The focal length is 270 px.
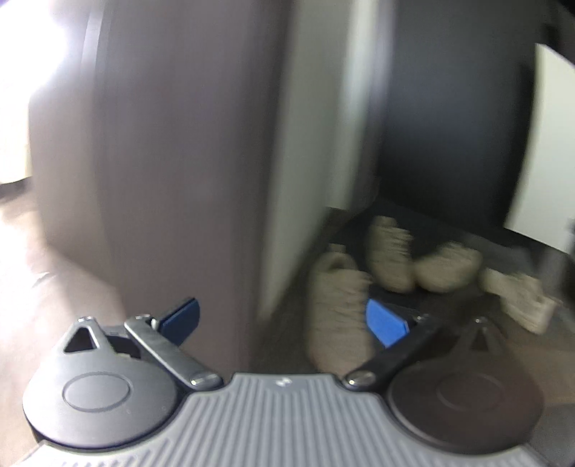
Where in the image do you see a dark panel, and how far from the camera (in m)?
[187, 151], 0.221 m

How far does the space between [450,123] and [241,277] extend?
3.414 ft

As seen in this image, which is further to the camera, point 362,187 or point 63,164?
point 362,187

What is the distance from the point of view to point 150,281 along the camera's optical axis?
322 millimetres

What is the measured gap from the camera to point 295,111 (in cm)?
34.0

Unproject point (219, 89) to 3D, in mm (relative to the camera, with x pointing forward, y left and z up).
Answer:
(188, 54, 121)

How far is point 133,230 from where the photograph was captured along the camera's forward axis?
0.288 m

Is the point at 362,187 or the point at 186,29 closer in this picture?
the point at 186,29

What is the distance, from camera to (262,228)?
0.326 metres

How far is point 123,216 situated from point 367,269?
24.39 inches

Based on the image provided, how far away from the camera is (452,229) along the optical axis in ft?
3.400

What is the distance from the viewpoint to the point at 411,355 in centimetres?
7.0

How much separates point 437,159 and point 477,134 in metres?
0.223

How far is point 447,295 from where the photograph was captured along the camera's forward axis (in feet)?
2.194

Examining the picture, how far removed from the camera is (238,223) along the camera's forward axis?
0.249m

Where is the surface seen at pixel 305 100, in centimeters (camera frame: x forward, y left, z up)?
(37.5, -2.9, 21.5)

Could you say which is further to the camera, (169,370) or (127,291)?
(127,291)

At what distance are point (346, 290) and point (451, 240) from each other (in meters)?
0.766
